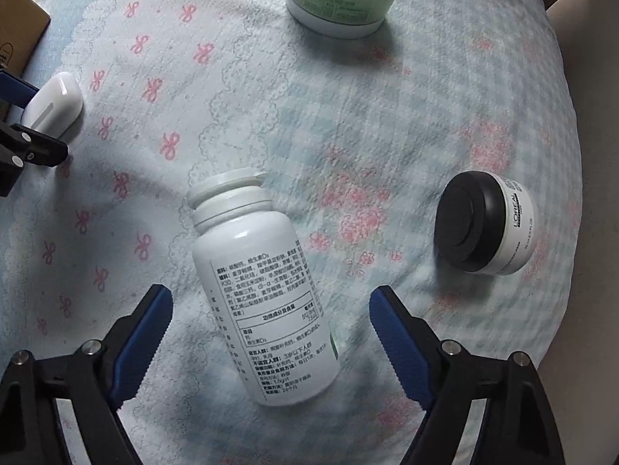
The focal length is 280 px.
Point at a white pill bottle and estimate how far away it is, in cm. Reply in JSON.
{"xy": [251, 268], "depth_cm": 10.2}
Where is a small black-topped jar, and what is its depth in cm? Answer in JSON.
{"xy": [486, 226], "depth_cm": 9.7}
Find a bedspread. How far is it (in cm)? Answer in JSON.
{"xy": [196, 70], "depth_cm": 14.2}
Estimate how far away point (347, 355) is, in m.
0.139
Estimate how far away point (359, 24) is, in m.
0.125
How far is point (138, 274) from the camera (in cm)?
14.4
